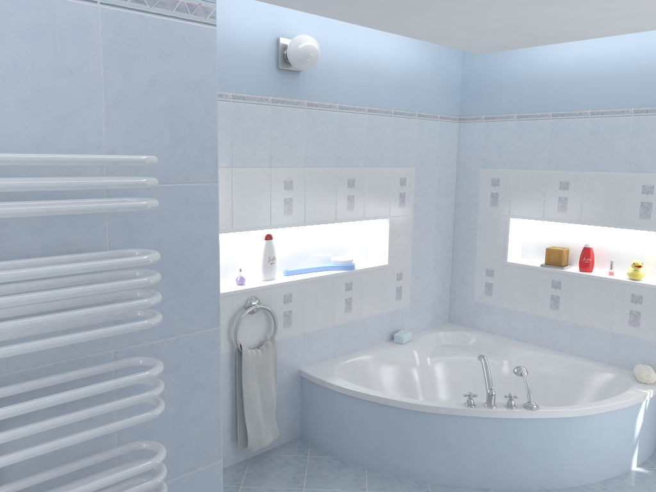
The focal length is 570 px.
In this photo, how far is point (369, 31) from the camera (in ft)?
11.6

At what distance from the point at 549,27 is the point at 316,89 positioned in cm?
128

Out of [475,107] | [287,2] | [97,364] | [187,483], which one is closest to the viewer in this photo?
[97,364]

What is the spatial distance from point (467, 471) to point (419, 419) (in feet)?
1.21

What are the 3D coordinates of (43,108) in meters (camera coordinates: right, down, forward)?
(-0.50, -0.24, 1.01)

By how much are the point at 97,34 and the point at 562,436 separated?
9.55 ft

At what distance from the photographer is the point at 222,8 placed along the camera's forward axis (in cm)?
282

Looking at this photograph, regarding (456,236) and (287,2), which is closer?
(287,2)

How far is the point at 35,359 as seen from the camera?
105 centimetres

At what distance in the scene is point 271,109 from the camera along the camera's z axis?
309cm

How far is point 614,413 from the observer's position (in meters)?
3.08

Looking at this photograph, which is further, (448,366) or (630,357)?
(448,366)

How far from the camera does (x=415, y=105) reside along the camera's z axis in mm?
3907

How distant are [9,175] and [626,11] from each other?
264 centimetres

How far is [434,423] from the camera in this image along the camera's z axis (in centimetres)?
301

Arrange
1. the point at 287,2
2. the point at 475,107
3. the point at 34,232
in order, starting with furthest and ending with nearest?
the point at 475,107, the point at 287,2, the point at 34,232

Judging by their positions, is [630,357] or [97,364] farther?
[630,357]

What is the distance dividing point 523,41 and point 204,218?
8.70ft

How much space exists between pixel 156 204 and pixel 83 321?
26 centimetres

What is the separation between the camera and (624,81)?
11.2 ft

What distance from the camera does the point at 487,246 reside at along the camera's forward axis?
420cm

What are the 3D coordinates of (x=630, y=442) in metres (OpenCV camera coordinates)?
(1.69, 1.10, 3.18)

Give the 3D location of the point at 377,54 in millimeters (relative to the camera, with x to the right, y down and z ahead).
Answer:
(314, -1215, 3596)
